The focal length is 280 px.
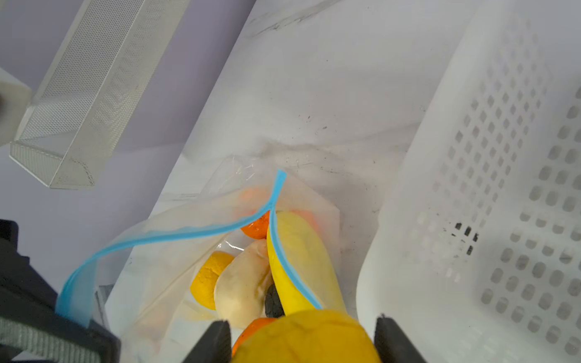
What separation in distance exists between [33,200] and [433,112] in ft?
2.084

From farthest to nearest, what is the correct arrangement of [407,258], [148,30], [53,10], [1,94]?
1. [53,10]
2. [148,30]
3. [407,258]
4. [1,94]

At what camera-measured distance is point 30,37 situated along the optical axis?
1.396 feet

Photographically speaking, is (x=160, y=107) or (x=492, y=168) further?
(x=160, y=107)

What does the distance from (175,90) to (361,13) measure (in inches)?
15.45

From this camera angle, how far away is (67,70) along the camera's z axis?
454mm

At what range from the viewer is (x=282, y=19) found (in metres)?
0.496

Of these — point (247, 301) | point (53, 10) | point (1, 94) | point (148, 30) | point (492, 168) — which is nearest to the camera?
point (1, 94)

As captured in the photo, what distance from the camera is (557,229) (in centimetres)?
18.7

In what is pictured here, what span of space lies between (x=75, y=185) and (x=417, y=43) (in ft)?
1.595

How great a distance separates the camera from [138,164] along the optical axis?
1.923 feet

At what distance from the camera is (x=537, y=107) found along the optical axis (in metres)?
0.199

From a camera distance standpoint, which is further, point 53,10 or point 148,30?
point 53,10

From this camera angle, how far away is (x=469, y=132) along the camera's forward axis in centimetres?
16.3

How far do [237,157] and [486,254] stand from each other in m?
0.346

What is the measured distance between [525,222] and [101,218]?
0.671m

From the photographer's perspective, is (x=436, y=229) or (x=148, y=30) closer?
(x=436, y=229)

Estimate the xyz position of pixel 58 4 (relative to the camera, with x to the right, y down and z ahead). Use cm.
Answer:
(-35.2, -25.3, 43.1)

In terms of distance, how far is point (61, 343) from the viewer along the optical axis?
0.108 m

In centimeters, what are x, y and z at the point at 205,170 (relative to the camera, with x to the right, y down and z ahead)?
(-15.1, -2.0, 51.0)

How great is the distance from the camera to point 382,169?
0.291 meters

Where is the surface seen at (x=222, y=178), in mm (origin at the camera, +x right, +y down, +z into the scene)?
(-109, -5, 456)
